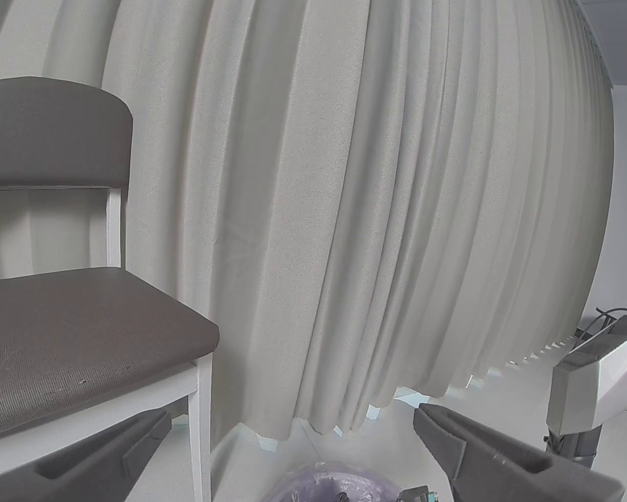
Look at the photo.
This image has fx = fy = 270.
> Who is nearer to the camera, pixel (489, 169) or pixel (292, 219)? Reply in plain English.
That would be pixel (292, 219).
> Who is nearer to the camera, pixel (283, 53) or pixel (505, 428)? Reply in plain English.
That would be pixel (283, 53).
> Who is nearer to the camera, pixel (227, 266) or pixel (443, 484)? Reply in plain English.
That would be pixel (227, 266).
